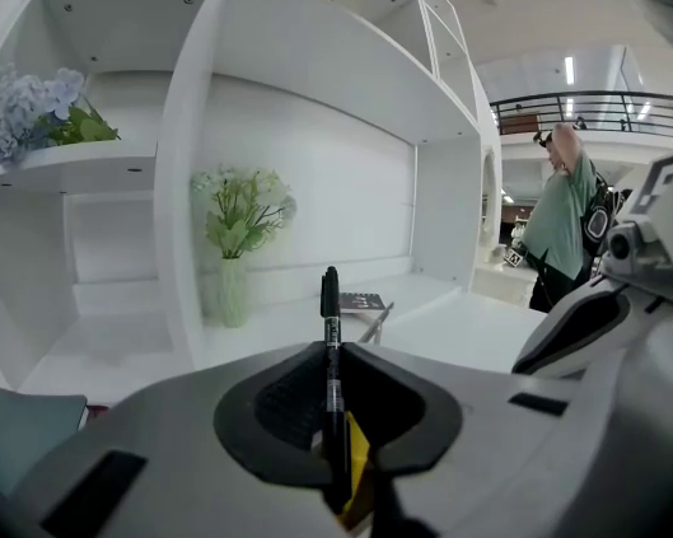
<question>Less than 6.4 cm from the camera: is that where the black pen seen at (331,341) is? Reply YES or NO.</question>
<answer>NO.</answer>
<question>If I'm looking through this camera, how far away is point (321,235) in centimetres?</question>
<answer>48.7 cm.</answer>
<question>If you stretched a string from point (321,235) straight to the black pen seen at (331,341), how long would it be in centimetres?</question>
<answer>39.0 cm.</answer>
<question>What's the 3D distance point (237,188) to point (482,307) in centimetres?</question>
<answer>61.6 cm.</answer>
